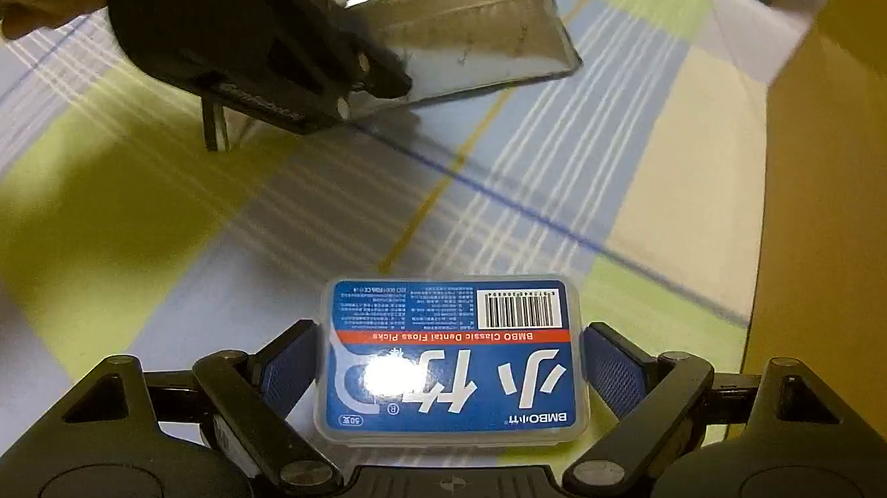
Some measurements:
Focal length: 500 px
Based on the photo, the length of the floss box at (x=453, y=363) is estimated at 7.1 cm.
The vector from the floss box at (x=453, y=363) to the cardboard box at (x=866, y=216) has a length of 14.8 cm.
